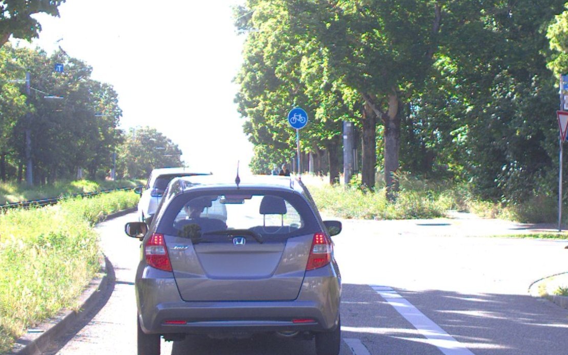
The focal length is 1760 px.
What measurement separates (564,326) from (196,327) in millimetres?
6122

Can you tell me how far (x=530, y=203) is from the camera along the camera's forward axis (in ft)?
166

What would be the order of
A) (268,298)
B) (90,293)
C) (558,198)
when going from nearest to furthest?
(268,298)
(90,293)
(558,198)

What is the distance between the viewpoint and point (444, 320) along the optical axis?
18.8 metres

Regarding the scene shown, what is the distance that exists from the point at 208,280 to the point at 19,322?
9.25ft

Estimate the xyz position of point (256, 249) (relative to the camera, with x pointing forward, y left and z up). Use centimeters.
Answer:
(1329, 21, -54)

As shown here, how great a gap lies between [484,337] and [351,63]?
31.9m

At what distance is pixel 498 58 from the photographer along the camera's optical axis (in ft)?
199

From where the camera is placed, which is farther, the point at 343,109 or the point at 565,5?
the point at 343,109

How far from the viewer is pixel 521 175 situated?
52.8 m

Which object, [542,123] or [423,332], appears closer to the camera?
[423,332]

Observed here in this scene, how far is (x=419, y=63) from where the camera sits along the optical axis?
50.5 m

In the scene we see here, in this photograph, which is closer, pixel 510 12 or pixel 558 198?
pixel 558 198

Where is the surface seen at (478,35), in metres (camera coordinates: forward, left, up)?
(50.27, -5.53, 4.01)

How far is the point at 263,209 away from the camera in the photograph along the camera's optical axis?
44.1ft

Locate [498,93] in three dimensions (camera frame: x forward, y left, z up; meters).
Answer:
(60.19, -7.33, 2.86)

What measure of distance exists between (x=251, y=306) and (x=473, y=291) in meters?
10.3

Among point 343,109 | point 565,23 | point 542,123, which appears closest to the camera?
point 542,123

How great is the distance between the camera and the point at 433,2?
51045 millimetres

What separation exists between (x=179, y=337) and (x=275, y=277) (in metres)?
0.85

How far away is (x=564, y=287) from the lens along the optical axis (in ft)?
79.9

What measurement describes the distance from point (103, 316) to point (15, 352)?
537cm

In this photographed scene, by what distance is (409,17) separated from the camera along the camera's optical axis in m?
50.4
